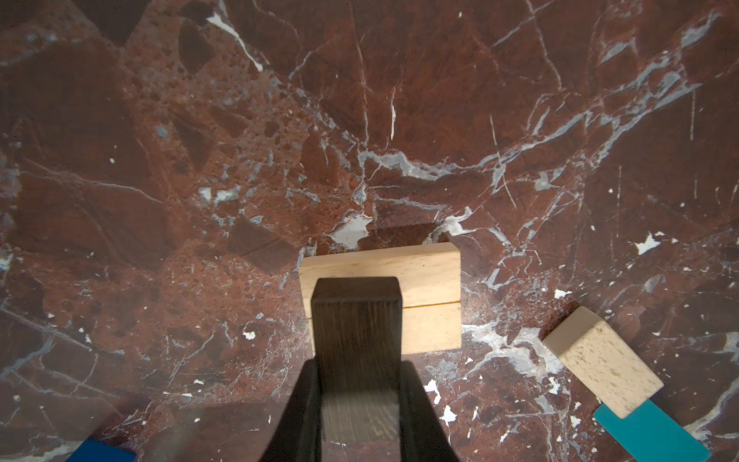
Query: For the spot at pixel (395, 320) and the spot at pixel (364, 156), whose distance to the camera is larger?
Result: The spot at pixel (364, 156).
Query: Give the depth of the spot at pixel (438, 251) relative to the camera.
Result: Approximately 121mm.
Query: Compared with the spot at pixel (74, 268), is the spot at pixel (668, 346) closer to the camera? Reply YES or NO.
Result: NO.
Query: Give the depth of the spot at pixel (494, 218) relative to the camera.
Result: Approximately 131mm.
Query: what is distance of the spot at pixel (209, 297) to the camera
Result: Approximately 136mm.
Query: Can you estimate how far the spot at pixel (494, 218) is from the spot at pixel (438, 251)?
Result: Approximately 36mm.
